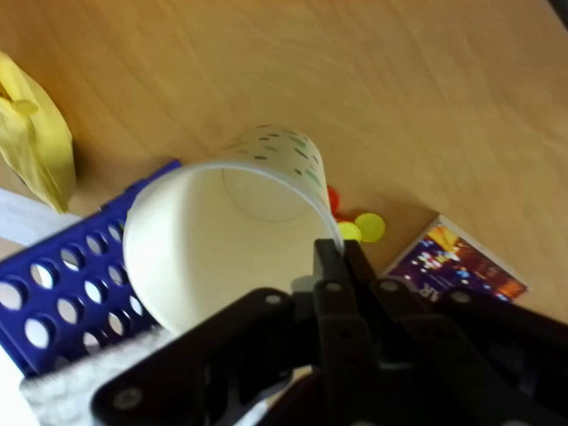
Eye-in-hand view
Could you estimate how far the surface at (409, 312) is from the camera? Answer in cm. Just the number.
11.6
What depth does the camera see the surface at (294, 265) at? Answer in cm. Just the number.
22.5
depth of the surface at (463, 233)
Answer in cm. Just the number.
42.8
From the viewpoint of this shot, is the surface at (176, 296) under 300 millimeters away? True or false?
true
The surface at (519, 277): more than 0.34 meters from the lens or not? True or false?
true
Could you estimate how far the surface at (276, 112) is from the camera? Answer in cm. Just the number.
44.1
